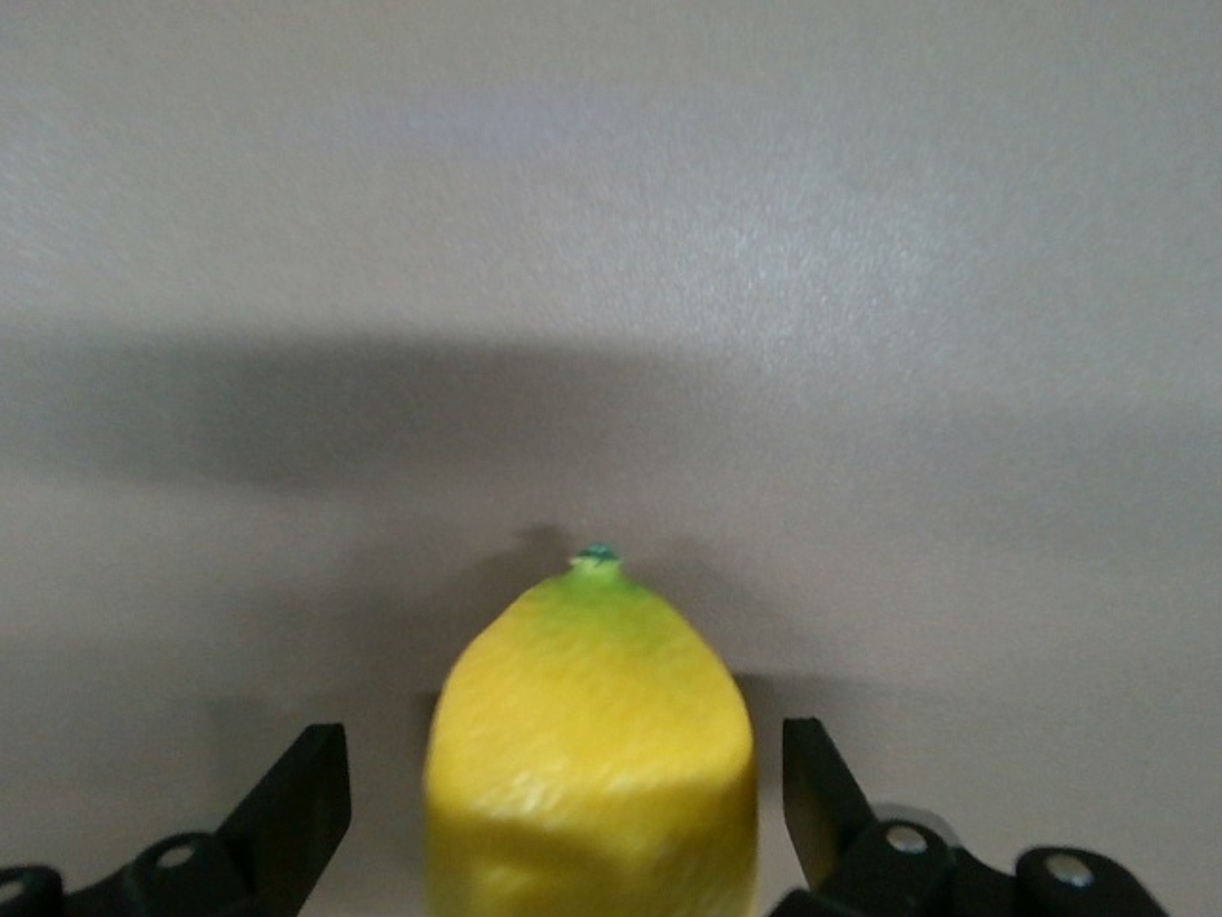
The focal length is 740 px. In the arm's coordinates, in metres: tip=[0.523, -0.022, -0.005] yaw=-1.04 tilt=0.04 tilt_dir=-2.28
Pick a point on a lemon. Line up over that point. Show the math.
Lemon: at (590, 763)
Spot straight below the gripper: (566, 730)
Error right in the image ≈ 0.006 m
Error up in the image ≈ 0.023 m, after correcting for the viewing angle (in raw pixels, the point is below the landing spot)
Image right, in the arm's axes = (cos(yaw), sin(yaw)) = (cos(-1.04), sin(-1.04)) = (0.506, -0.862)
Image up, in the arm's axes = (-sin(yaw), cos(yaw)) = (0.862, 0.506)
Move = error right × image right + error up × image up = 0.006 × (0.506, -0.862) + 0.023 × (0.862, 0.506) = (0.023, 0.006) m
New position = tip + move = (0.523, -0.022) + (0.023, 0.006) = (0.546, -0.016) m
Length of the move = √(0.023² + 0.006²) = 0.024 m
Lined up to begin with (within 0.02 m)? 0.024 ≥ 0.02, so no
